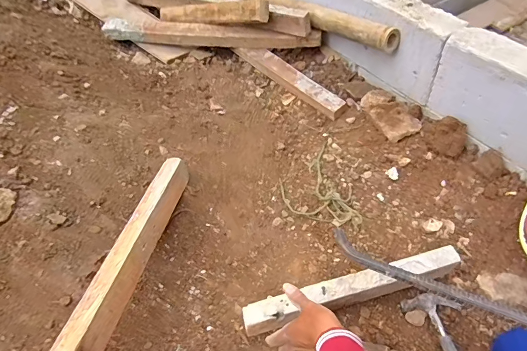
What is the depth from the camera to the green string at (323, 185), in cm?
88.3
